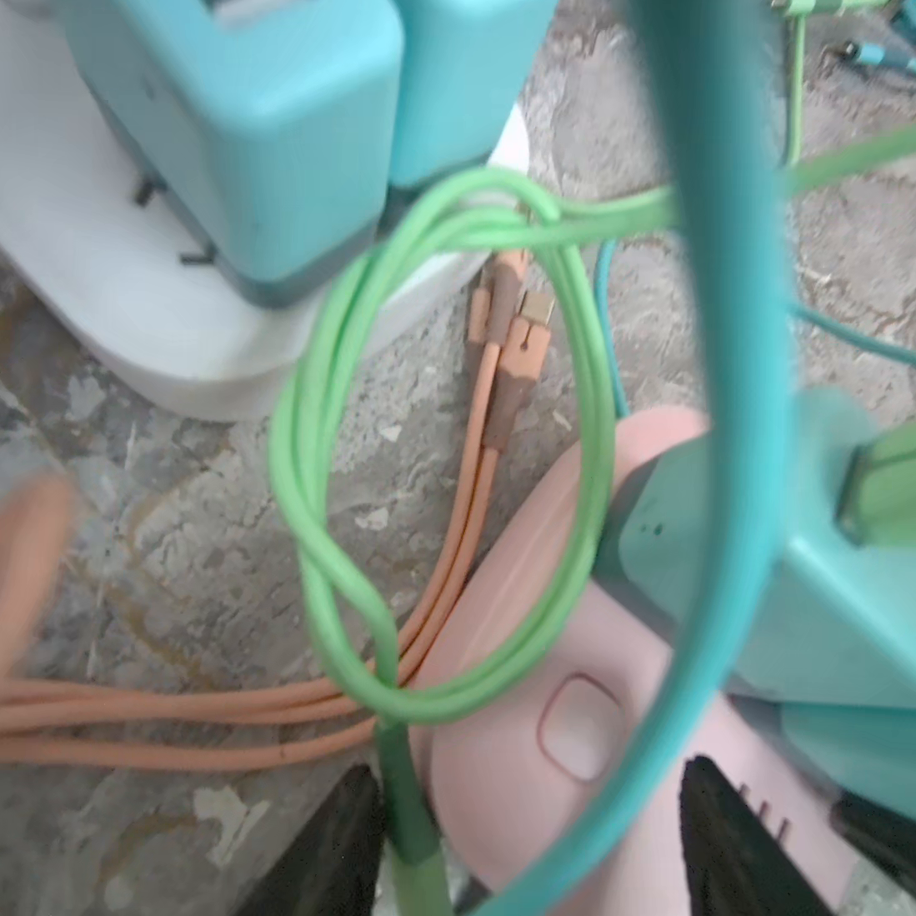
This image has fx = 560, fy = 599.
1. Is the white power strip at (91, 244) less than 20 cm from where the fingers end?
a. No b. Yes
b.
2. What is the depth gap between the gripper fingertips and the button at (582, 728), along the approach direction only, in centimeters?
1.1 cm
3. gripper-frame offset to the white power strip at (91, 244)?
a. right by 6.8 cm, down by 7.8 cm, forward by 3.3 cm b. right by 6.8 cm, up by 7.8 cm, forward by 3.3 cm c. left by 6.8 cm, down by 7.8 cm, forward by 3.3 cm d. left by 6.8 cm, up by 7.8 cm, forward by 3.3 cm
d.
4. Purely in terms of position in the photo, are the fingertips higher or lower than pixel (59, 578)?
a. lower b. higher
a.
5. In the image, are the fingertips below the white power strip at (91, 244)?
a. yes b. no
a.
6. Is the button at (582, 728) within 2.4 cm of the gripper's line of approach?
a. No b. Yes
b.
